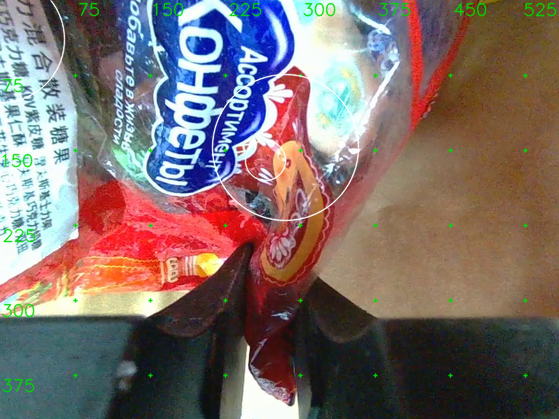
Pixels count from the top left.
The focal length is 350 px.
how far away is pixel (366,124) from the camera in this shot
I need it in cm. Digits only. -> 8.4
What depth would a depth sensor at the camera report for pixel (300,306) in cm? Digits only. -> 8.4
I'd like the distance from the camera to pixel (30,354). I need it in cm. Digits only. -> 3.1
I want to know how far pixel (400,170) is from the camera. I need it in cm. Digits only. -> 18.4
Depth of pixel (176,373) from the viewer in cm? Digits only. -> 4.3
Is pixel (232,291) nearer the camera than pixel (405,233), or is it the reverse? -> pixel (232,291)
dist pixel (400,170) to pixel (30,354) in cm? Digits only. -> 17.9
